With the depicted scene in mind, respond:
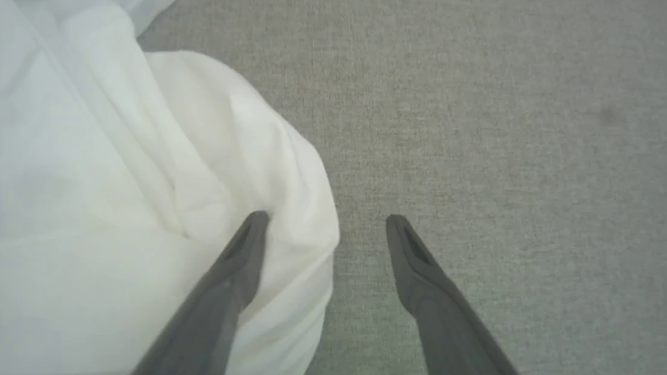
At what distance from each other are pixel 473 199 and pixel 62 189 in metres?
0.173

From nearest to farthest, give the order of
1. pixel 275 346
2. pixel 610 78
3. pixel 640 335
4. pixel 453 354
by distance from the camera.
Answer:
pixel 453 354 → pixel 275 346 → pixel 640 335 → pixel 610 78

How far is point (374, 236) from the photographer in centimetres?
13.0

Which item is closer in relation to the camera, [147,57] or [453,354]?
[453,354]

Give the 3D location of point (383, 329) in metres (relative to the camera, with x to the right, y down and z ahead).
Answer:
(0.019, 0.055, 0.115)

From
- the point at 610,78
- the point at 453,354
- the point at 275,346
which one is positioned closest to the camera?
the point at 453,354

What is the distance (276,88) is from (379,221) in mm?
78

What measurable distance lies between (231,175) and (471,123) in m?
0.114

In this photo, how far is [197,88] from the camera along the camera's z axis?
0.132 m

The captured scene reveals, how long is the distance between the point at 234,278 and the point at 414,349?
0.081 meters

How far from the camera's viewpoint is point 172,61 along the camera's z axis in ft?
0.454

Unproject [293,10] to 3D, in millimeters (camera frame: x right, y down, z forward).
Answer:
(-20, -90, 151)

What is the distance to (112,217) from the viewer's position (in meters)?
0.119

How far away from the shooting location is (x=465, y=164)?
0.467 ft

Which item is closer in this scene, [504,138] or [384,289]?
[384,289]

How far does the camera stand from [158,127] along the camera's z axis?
130 millimetres

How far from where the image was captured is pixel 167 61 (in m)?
0.139

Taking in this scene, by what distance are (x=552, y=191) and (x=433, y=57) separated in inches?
3.32

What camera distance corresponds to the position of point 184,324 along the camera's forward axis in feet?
0.205

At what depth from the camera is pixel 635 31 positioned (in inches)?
7.06

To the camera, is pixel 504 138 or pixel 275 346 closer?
pixel 275 346

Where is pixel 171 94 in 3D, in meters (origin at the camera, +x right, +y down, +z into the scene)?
(-0.076, -0.044, 0.137)

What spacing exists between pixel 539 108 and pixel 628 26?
0.099m
